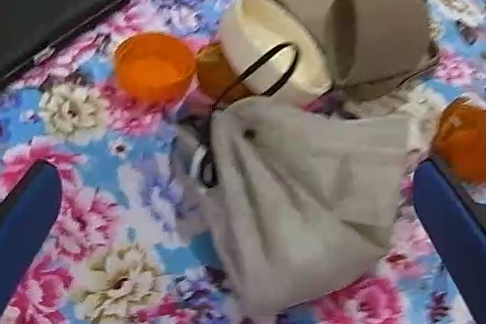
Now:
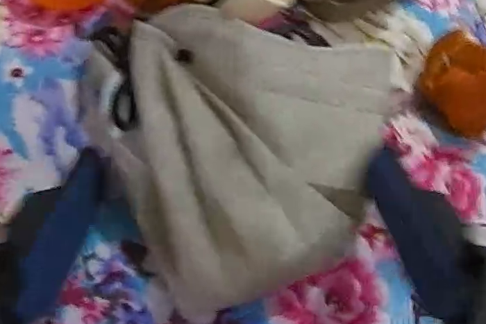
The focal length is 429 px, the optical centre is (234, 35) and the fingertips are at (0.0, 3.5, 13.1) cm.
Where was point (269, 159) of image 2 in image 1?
[314, 205]
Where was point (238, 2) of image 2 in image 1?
[288, 92]
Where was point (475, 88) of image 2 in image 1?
[477, 144]
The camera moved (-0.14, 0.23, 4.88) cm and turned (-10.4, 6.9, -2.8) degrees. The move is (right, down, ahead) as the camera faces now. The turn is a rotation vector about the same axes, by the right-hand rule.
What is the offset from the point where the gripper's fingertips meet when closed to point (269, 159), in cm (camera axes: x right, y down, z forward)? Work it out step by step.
Same point in image 1: (314, 205)
Lens distortion: too large to triangulate
Depth ~ 10.7 cm
Right of the camera = (x - centre x) * depth / focal length = (269 - 234) * 10.7 / 429 = 0.9 cm
Down from the camera = (y - centre y) * depth / focal length = (159 - 35) * 10.7 / 429 = 3.1 cm
From the fingertips = (right, down, depth) - fingertips = (0.9, 3.1, 10.7) - (0.0, 3.5, 13.1) = (0.9, -0.4, -2.4) cm
Between the fingers? yes
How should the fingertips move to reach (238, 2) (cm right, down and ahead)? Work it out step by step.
Same point in image 1: (288, 92)
Lens distortion: too large to triangulate
Depth ~ 13.7 cm
Right of the camera = (x - centre x) * depth / focal length = (238 - 234) * 13.7 / 429 = 0.1 cm
Down from the camera = (y - centre y) * depth / focal length = (2 - 35) * 13.7 / 429 = -1.1 cm
From the fingertips = (right, down, depth) - fingertips = (0.1, -1.1, 13.7) - (0.0, 3.5, 13.1) = (0.1, -4.6, 0.6) cm
Between the fingers? no
